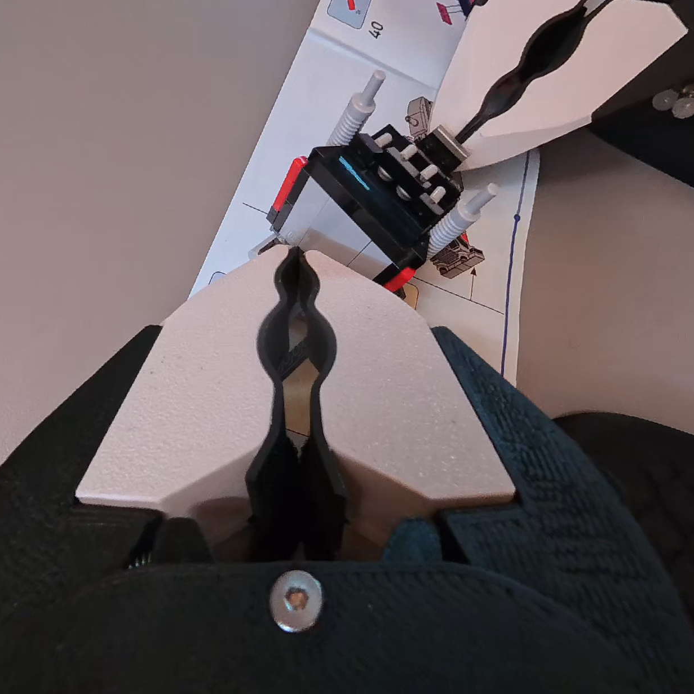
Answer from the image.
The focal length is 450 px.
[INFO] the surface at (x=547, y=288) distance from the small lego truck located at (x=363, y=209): 0.129 meters.
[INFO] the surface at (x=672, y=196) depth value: 0.266 meters.
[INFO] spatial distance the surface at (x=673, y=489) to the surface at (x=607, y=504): 0.133 meters.
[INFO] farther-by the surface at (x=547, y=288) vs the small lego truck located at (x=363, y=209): 0.098 meters.
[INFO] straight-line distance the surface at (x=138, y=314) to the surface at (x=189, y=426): 0.078 meters.
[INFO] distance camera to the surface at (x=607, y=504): 0.070 meters.
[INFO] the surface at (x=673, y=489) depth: 0.177 meters.
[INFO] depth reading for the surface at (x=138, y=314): 0.137 meters.
